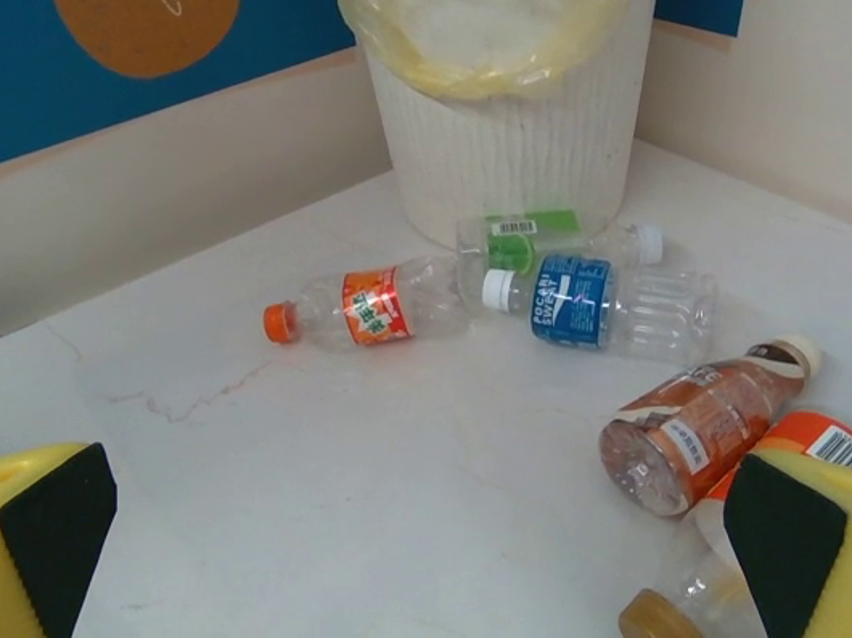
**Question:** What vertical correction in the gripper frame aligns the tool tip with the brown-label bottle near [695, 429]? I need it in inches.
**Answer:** down by 6.2 in

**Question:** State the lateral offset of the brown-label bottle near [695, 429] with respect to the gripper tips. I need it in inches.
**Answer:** right by 5.7 in

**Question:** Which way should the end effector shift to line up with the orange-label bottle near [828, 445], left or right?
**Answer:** right

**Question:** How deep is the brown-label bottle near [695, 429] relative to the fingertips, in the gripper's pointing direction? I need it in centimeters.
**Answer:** 18.4 cm

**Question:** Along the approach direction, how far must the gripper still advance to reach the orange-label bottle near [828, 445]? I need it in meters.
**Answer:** 0.166 m

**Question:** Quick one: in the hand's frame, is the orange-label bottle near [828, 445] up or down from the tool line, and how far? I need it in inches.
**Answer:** down by 6.0 in

